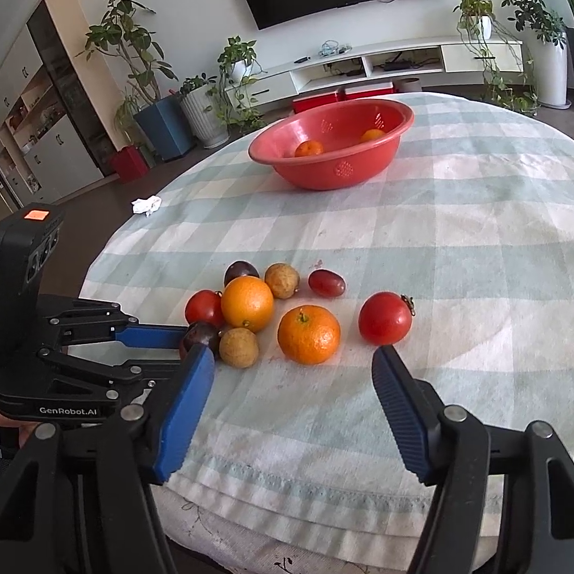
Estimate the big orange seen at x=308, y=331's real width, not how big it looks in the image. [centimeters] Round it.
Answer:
My estimate is 4 centimeters.
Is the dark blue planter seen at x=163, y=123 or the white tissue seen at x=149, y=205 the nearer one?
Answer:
The white tissue is closer.
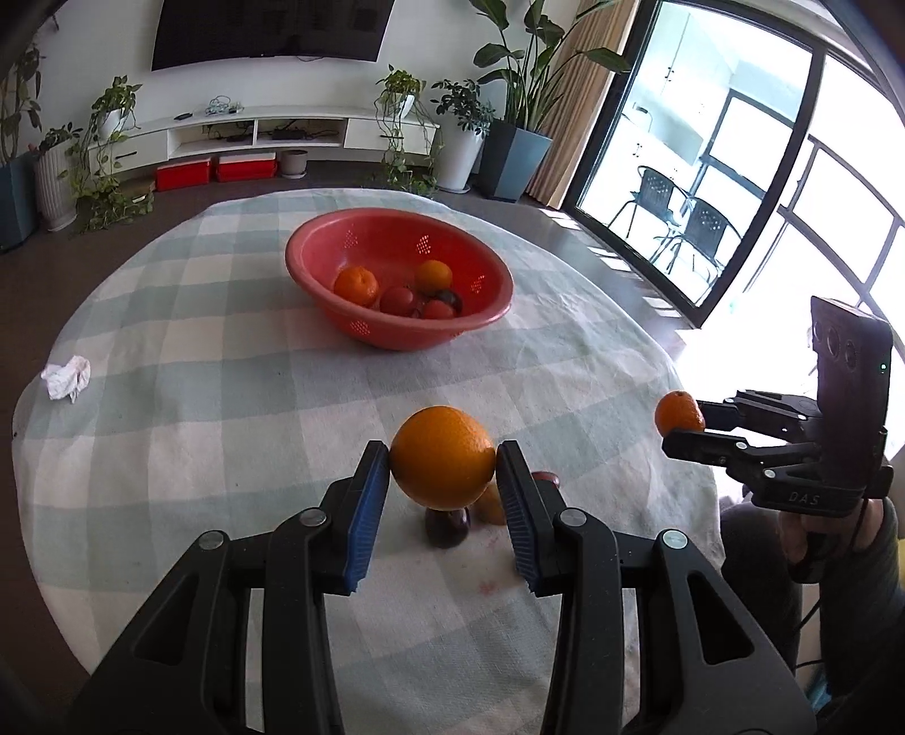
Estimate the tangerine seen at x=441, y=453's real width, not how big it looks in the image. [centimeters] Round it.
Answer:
My estimate is 4 centimeters.
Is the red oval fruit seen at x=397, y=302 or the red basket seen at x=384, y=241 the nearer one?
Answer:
The red oval fruit is closer.
